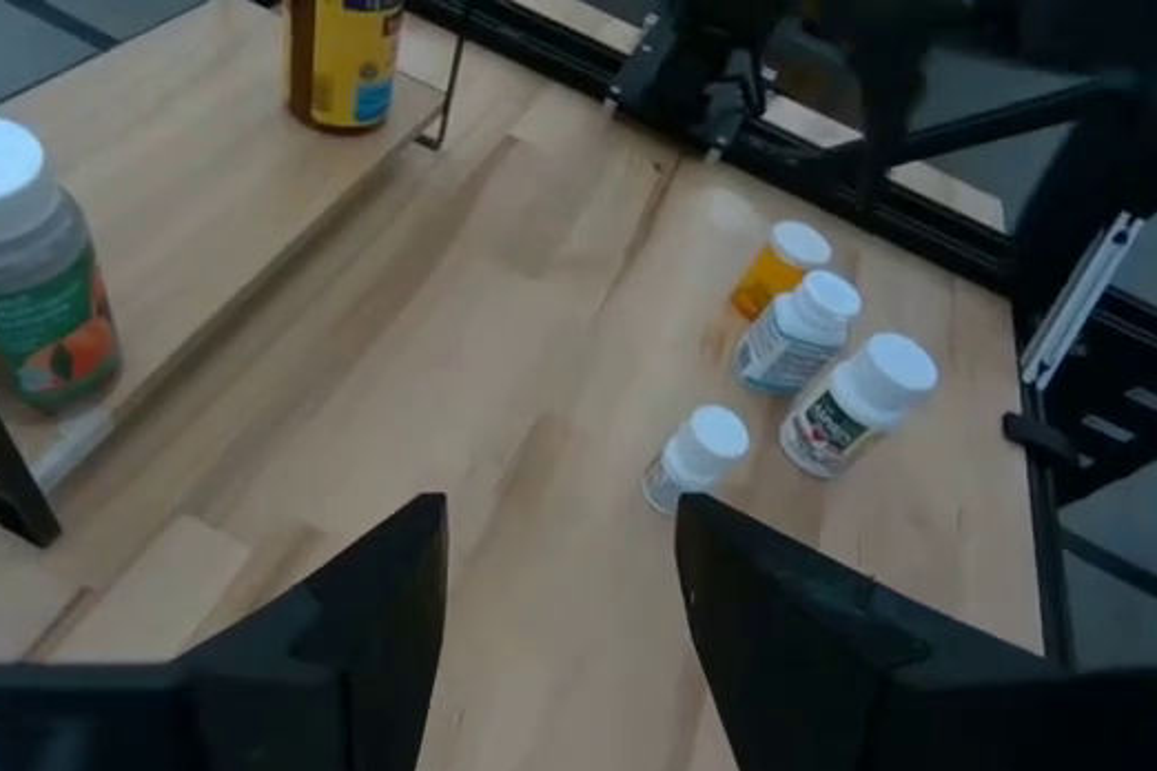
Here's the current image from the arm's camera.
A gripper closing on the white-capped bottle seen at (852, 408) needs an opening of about 2.0 inches.
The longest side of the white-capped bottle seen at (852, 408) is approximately 4.1 inches.
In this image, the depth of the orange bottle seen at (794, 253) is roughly 20.1 inches.
